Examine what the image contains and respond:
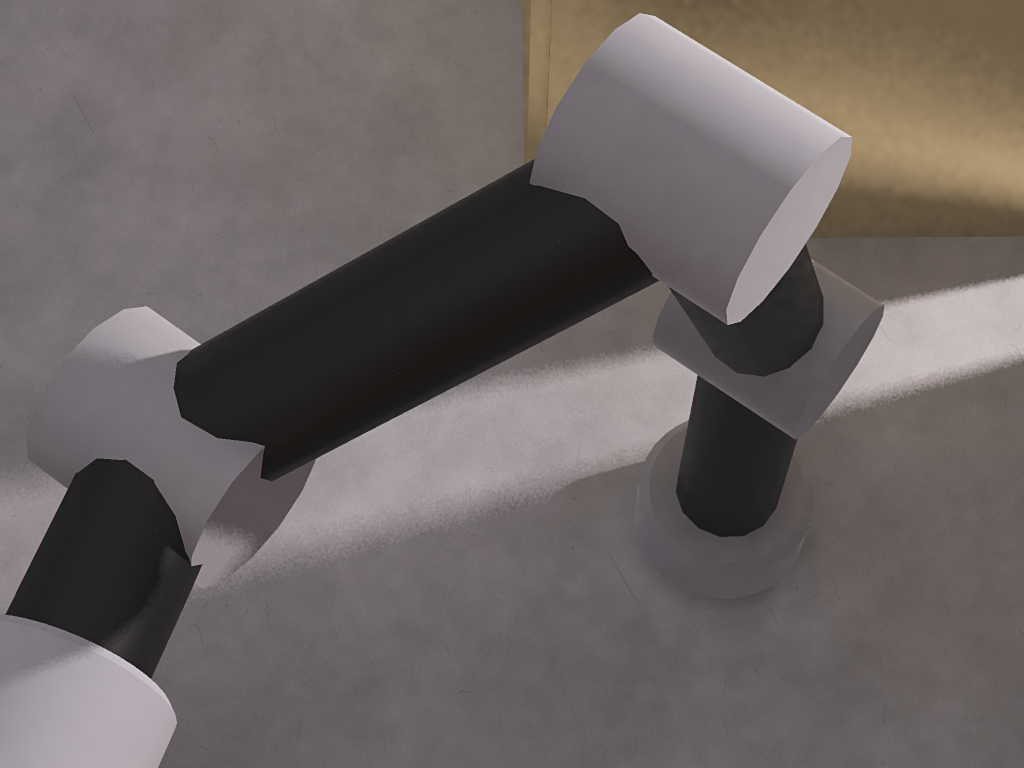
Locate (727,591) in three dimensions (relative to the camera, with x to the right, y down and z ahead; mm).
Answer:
(88, 85, 872)

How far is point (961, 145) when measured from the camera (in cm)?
89.1

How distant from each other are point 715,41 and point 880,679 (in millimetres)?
266

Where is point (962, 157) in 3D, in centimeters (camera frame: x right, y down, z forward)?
(18.9, -9.5, 90.0)

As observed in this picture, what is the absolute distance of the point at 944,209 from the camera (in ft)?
3.08

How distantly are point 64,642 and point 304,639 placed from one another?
0.35 metres

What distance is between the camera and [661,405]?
3.028 feet

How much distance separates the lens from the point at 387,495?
0.90 meters

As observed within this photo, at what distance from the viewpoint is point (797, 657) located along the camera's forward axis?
0.87 meters

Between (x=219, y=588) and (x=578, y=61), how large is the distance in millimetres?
261

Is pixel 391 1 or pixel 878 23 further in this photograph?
pixel 391 1

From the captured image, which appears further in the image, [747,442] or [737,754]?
[737,754]

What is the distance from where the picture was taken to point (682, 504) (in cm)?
86.0

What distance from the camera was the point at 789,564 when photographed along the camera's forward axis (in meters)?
0.88

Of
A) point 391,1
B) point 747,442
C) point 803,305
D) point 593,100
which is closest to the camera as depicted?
point 593,100

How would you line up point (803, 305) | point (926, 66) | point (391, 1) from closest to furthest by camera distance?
point (803, 305), point (926, 66), point (391, 1)

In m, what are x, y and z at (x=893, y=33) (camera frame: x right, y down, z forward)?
(0.146, -0.134, 0.818)

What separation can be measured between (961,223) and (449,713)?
1.035 feet

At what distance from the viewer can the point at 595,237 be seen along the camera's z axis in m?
0.52

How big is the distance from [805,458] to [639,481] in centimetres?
8.3

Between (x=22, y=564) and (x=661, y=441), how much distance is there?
0.27 metres

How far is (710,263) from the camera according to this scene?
507 millimetres

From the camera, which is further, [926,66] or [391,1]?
[391,1]
